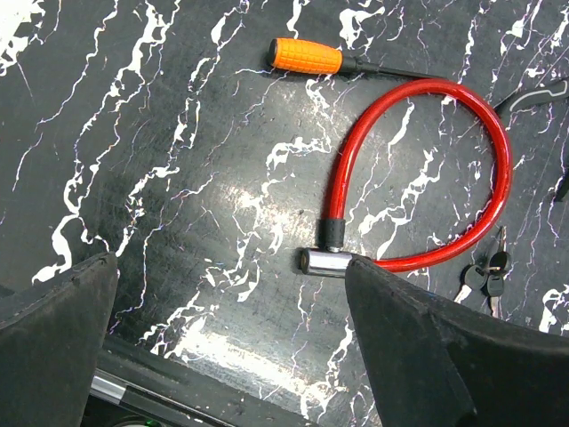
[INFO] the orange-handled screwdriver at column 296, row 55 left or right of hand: right
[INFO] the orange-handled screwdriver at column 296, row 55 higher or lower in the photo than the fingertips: higher
